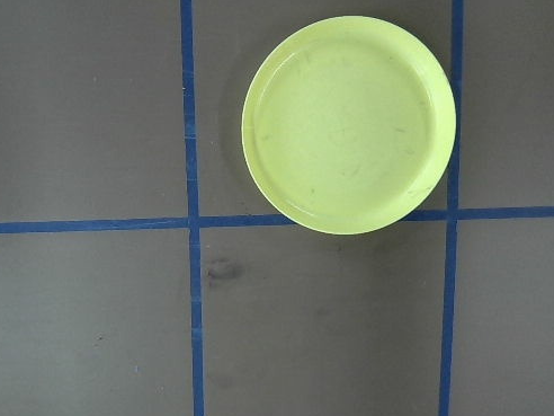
Q: Checking: how far is the yellow plate near (349, 109) from my camera right now? Answer in a sentence.
A: Its depth is about 46.4cm.
Q: Would you mind estimating how wide the yellow plate near (349, 109) is? Answer in a sentence.
A: I'd say 18.5cm.
